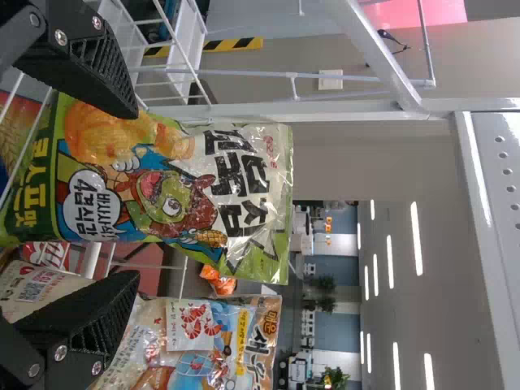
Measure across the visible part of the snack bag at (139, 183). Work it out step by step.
Real size ~ 20.6 cm
Edges: (27, 168), (290, 205)
Size in the image = sqrt((290 - 27)**2 + (205 - 168)**2) = 266 px
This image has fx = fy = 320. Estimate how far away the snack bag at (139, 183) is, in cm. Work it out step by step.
Depth = focal length * real size / size in the image = 320 * 20.6 / 266 = 24.8 cm
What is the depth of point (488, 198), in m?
0.264
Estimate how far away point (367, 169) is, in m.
1.644
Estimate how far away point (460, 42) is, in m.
1.539
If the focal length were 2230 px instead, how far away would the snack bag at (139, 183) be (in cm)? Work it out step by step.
Depth = focal length * real size / size in the image = 2230 * 20.6 / 266 = 172.7 cm
